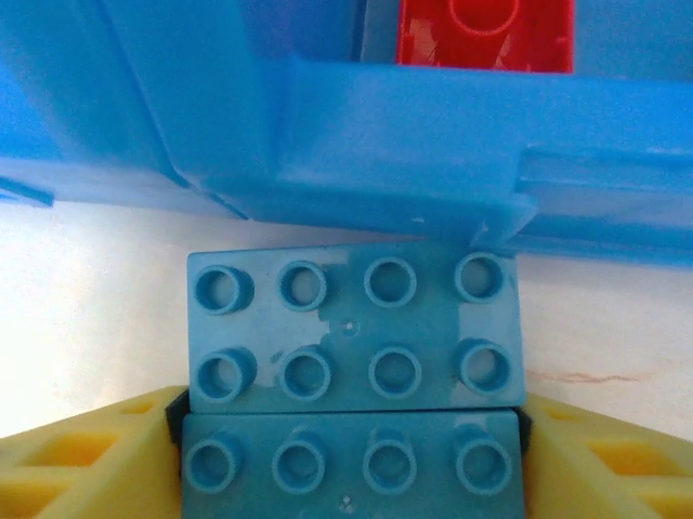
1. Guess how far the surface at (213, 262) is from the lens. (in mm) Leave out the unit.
84
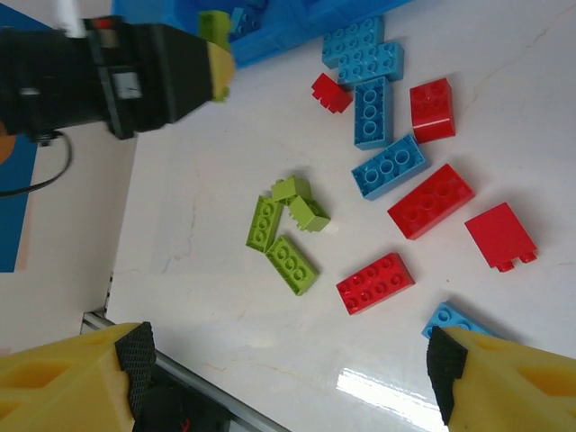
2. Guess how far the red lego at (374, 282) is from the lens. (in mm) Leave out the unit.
317
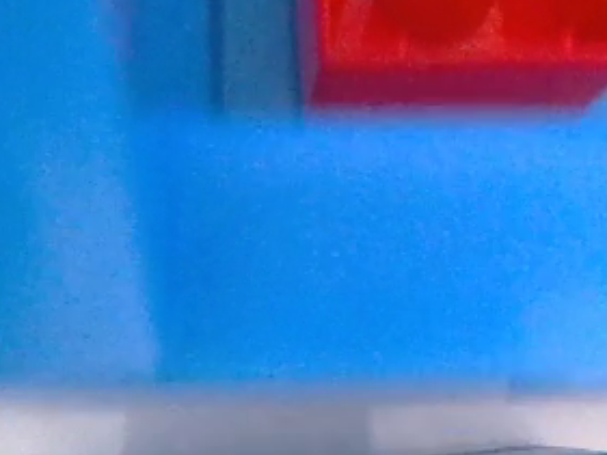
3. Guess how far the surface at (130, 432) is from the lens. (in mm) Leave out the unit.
95
